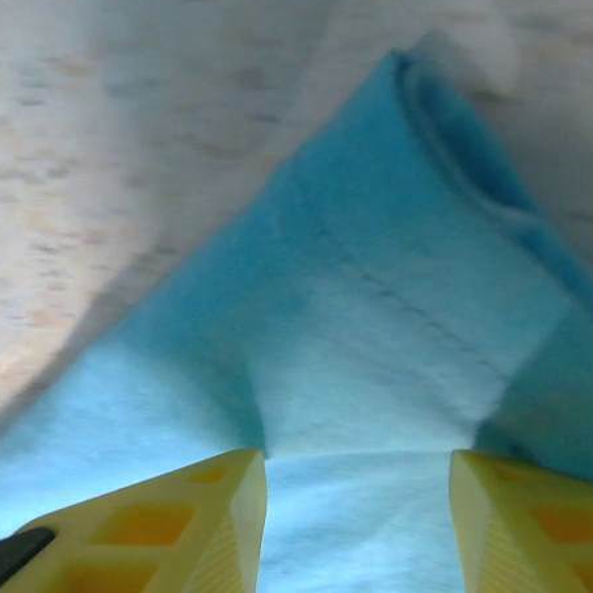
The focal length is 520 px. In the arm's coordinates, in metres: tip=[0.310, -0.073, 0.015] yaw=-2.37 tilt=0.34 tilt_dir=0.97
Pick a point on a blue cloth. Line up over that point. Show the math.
Blue cloth: pixel (394, 314)
Spot straight below the gripper: (366, 454)
Error right in the image ≈ 0.004 m
Error up in the image ≈ 0.033 m
Image right, in the arm's axes = (cos(yaw), sin(yaw)) = (cos(-2.37), sin(-2.37)) = (-0.717, -0.697)
Image up, in the arm's axes = (-sin(yaw), cos(yaw)) = (0.697, -0.717)
Move = error right × image right + error up × image up = 0.004 × (-0.717, -0.697) + 0.033 × (0.697, -0.717) = (0.020, -0.026) m
Goal = tip + move = (0.310, -0.073) + (0.020, -0.026) = (0.330, -0.099) m
Length of the move = √(0.020² + (-0.026)²) = 0.033 m
Lined up already (within 0.02 m)? 0.033 ≥ 0.02, so no
